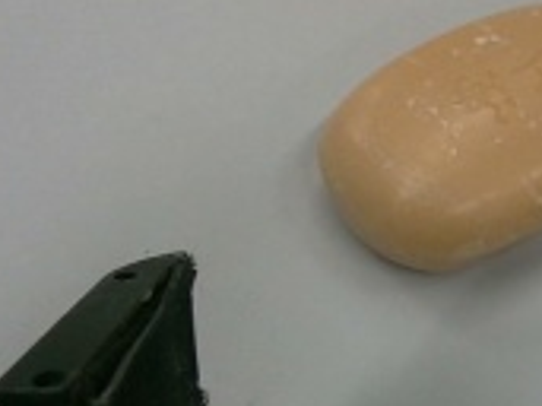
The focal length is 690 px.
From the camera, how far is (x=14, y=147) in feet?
0.620

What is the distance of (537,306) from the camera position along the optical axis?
0.150 m

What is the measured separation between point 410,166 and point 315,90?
0.186 feet

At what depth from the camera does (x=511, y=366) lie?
0.142m

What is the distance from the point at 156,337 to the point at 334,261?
0.084 meters

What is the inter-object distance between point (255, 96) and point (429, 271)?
7.0cm

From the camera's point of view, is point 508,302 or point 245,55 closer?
point 508,302

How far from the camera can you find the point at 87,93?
0.650ft

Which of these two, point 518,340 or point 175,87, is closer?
point 518,340

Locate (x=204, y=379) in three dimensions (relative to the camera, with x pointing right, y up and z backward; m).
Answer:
(-0.014, -0.037, -0.148)

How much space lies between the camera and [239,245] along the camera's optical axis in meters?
0.166

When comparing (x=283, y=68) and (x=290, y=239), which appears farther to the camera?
(x=283, y=68)

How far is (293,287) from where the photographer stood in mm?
158

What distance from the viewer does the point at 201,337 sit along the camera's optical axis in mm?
153

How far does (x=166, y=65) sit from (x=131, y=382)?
140mm

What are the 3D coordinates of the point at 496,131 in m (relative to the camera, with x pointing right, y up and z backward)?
(0.049, 0.016, -0.145)

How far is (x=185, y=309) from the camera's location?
0.305 ft

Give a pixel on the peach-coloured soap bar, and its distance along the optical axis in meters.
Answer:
(499,131), 0.145 meters
